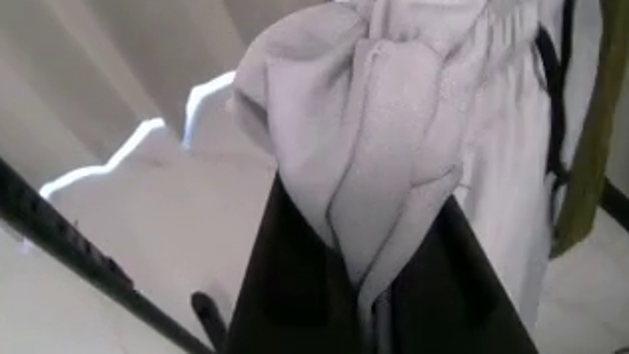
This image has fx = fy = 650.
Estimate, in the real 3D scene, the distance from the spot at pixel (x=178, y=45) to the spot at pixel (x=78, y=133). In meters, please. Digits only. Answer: 0.30
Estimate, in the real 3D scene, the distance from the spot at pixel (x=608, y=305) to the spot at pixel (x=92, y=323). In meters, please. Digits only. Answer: 0.97
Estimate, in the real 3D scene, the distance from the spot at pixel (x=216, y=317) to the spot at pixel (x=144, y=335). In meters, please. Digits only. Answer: 0.16
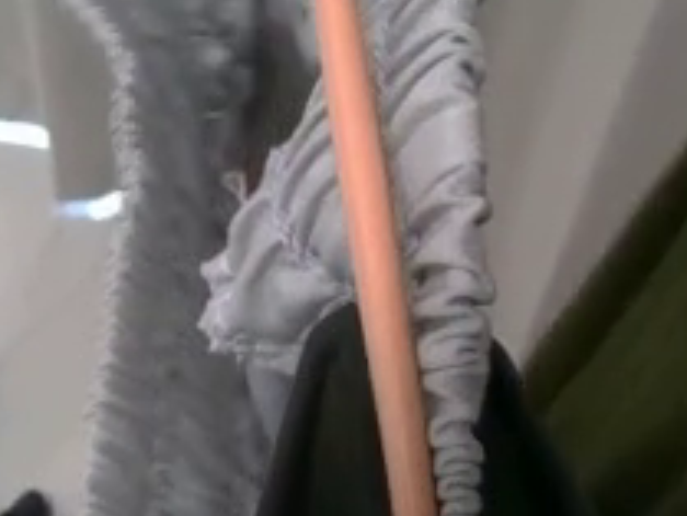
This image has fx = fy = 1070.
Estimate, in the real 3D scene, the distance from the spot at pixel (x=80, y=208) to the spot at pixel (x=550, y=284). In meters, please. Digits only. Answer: 0.68
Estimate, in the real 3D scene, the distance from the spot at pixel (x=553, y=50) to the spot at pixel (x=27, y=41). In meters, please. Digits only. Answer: 0.74
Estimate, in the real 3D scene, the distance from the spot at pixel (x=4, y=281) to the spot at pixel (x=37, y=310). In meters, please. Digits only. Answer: 0.07
